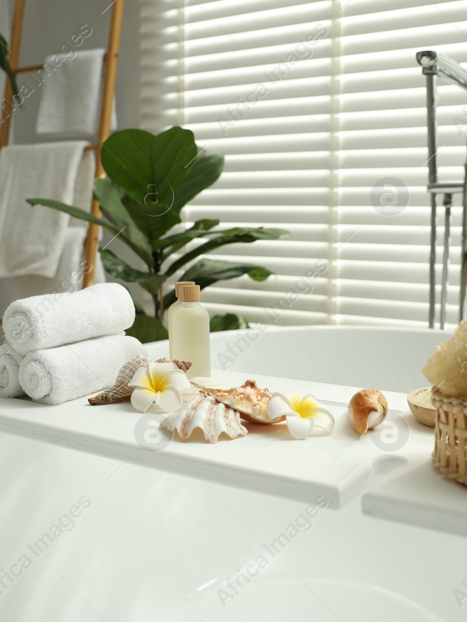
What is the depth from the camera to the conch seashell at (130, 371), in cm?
90.9
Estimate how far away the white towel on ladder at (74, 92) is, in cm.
217.6
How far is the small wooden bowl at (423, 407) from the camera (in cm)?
82.4
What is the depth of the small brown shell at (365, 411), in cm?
78.6
